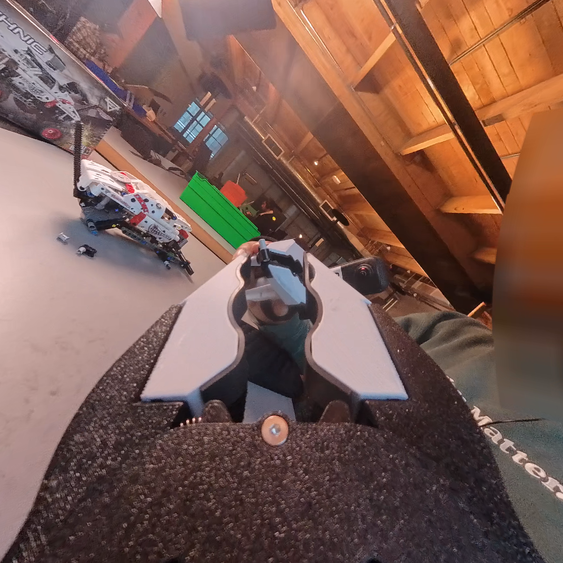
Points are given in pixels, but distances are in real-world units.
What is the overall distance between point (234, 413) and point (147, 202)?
29.3 cm

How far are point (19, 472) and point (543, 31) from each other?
139.80 inches

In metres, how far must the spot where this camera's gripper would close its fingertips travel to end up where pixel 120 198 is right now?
0.266

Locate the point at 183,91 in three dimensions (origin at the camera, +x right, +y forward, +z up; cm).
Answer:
(-178.6, 428.7, 344.1)

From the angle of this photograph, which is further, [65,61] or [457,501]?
[65,61]

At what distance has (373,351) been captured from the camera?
0.076m

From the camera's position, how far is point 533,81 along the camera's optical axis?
2187 mm

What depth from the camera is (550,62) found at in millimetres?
2009

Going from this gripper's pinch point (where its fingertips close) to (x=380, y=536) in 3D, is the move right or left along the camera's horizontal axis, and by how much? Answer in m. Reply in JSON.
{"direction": "right", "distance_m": 0.016}

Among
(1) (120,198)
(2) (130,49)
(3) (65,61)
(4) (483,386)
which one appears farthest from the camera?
(2) (130,49)

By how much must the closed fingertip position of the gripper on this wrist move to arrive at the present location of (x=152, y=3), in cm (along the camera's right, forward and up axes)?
(-26.1, 32.5, 54.8)

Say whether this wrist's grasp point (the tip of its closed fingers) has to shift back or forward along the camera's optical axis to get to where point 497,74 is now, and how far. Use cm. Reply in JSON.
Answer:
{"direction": "forward", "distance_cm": 218.0}

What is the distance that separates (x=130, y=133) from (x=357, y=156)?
3958 millimetres

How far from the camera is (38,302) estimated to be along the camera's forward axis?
189 millimetres

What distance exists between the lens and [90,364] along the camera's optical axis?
0.183 metres

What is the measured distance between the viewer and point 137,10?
2.907 m

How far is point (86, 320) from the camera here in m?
0.210

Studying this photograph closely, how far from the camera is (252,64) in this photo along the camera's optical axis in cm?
441.5

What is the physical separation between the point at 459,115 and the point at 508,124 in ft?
2.257

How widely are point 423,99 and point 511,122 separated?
1.043 metres

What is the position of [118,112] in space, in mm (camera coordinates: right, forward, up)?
(-324, 468, 335)

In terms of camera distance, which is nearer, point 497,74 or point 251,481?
point 251,481

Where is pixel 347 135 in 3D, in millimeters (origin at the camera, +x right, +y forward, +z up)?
(1081, 3846, 2385)

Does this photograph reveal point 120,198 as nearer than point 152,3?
Yes

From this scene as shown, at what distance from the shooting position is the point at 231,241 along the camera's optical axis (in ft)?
2.700

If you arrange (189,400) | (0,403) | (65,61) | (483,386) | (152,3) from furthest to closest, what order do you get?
(152,3) → (65,61) → (483,386) → (0,403) → (189,400)

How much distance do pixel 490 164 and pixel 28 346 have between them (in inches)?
145.57
